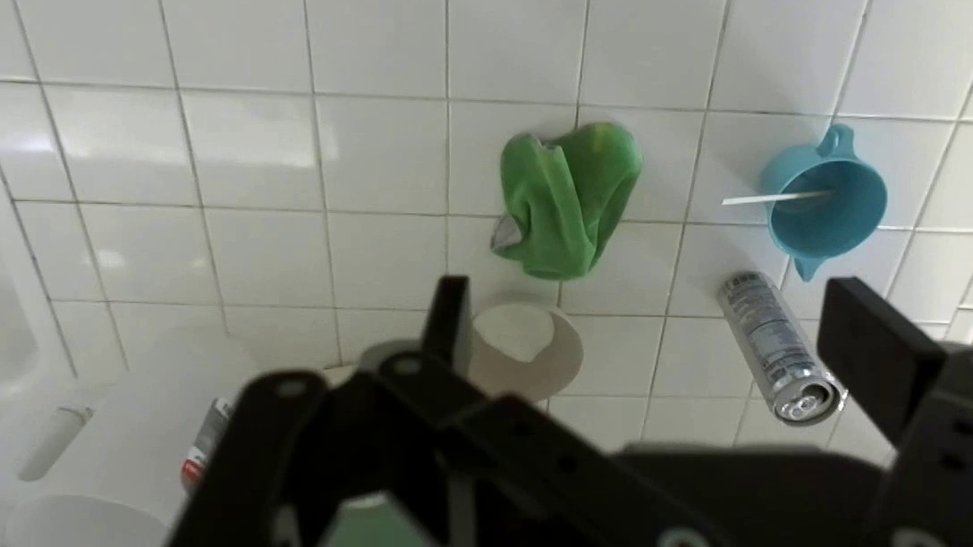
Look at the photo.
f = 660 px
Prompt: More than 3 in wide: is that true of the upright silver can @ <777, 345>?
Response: no

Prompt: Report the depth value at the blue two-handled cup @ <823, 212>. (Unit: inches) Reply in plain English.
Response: The depth of the blue two-handled cup @ <823, 212> is 23.5 in.

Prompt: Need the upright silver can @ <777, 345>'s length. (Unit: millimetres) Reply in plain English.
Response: Measured along its longest side, the upright silver can @ <777, 345> is about 155 mm.

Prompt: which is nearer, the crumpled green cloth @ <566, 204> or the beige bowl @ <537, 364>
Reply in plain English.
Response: Checking the crumpled green cloth @ <566, 204> against the beige bowl @ <537, 364>, the one with less depth is the crumpled green cloth.

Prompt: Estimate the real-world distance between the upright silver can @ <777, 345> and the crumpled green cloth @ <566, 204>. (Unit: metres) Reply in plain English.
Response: The distance from the upright silver can @ <777, 345> to the crumpled green cloth @ <566, 204> is 0.213 m.

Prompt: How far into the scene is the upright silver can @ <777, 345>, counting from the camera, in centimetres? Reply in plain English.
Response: Measured from the camera, the upright silver can @ <777, 345> is 54.9 cm away.

